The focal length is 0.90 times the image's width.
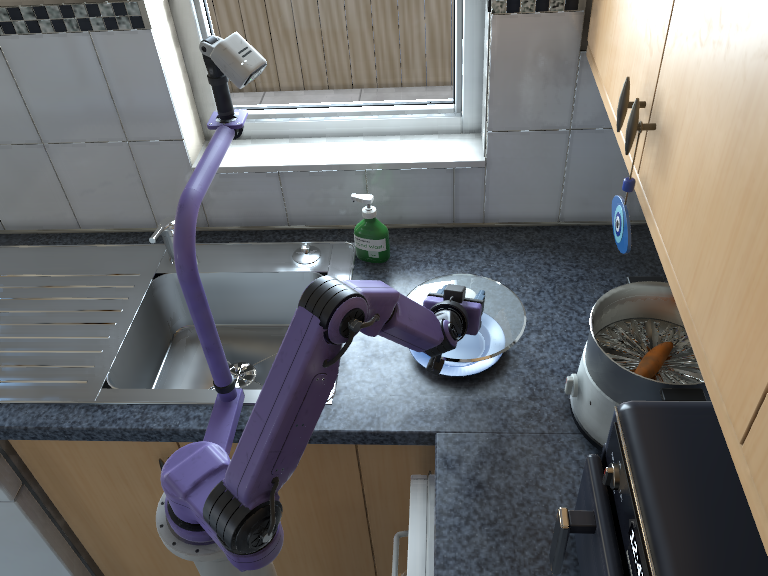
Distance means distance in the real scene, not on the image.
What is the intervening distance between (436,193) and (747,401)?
105.1 centimetres

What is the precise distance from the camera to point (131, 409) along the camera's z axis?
130.5cm

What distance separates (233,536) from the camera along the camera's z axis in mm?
847

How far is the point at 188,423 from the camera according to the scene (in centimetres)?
127.2

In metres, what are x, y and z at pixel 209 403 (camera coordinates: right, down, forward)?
(-0.326, 0.216, 1.298)

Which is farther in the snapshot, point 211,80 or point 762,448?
point 211,80

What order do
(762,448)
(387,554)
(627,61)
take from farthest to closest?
1. (387,554)
2. (627,61)
3. (762,448)

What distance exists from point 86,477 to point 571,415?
99.0cm

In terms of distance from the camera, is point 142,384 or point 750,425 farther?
point 142,384

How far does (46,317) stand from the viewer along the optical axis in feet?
4.952

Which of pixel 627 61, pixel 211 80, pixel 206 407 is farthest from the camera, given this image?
pixel 206 407

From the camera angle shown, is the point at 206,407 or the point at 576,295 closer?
the point at 206,407

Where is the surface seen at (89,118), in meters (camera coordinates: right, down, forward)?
(-0.648, -0.373, 1.529)

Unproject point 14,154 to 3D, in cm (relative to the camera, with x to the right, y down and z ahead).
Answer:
(-85.3, -30.8, 160.4)

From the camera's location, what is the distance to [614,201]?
1.024m

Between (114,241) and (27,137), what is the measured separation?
300 mm

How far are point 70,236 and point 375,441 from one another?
99.4cm

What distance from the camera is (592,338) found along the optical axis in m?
1.101

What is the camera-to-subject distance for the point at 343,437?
1245 mm

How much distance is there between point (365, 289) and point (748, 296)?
1.373ft

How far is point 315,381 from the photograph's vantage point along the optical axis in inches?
32.92

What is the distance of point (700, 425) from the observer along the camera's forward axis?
834 mm

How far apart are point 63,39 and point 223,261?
561mm
